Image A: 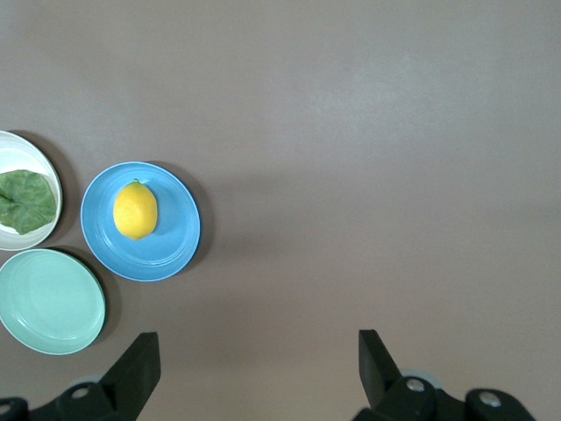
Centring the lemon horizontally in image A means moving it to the right.
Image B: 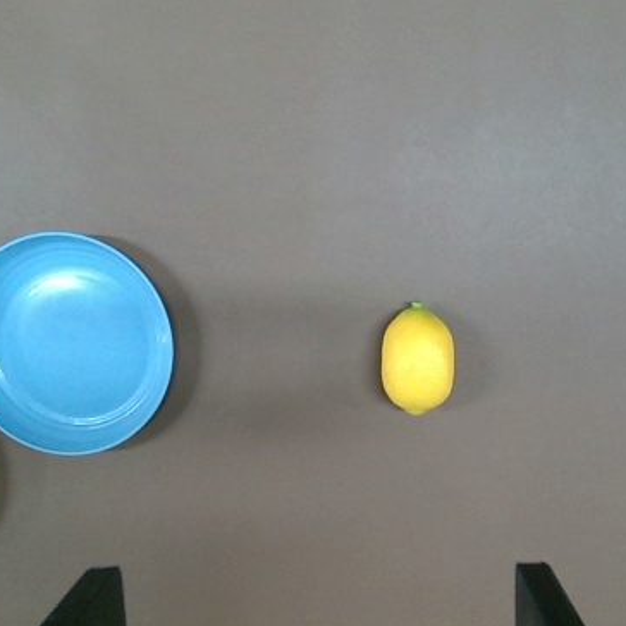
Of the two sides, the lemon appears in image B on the right.
